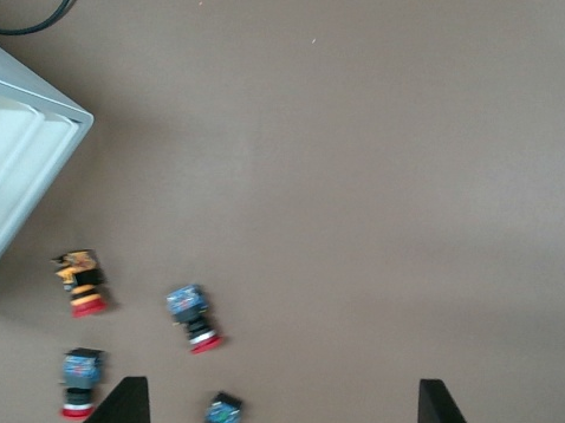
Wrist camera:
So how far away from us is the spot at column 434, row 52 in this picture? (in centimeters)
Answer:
52 cm, roughly.
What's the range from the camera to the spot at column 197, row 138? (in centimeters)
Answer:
55 cm, roughly.
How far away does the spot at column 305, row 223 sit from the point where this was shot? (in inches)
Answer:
I'd estimate 21 in.
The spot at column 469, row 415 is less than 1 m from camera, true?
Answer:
yep
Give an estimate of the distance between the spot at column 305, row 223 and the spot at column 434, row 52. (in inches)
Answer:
Approximately 10 in.
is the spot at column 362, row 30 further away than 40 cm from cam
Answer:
yep
